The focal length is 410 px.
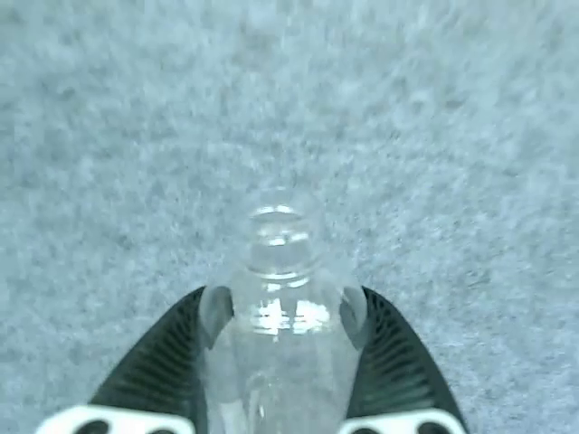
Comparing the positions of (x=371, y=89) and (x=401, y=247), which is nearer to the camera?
(x=371, y=89)

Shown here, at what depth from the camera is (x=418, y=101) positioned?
6.24 inches

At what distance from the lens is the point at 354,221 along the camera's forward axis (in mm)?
171

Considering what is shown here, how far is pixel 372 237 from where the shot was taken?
0.570 ft

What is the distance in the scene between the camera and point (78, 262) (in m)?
0.167

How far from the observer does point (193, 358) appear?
0.305ft

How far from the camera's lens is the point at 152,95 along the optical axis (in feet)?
0.496

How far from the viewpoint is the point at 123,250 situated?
0.167m

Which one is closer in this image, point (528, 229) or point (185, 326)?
point (185, 326)

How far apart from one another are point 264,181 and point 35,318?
4.46 inches

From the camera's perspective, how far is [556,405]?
0.205 m

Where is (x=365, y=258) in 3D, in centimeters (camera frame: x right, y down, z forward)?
(2.8, 1.8, 17.6)

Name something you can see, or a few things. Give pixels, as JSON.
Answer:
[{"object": "bare bottle", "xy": [276, 258]}]

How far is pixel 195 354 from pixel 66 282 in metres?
0.104

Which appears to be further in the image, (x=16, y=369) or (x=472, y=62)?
(x=16, y=369)

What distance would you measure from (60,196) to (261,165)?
7.9 centimetres

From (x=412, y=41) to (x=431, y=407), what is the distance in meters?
0.126

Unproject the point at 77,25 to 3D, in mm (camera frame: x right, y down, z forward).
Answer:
(-78, -67, 143)
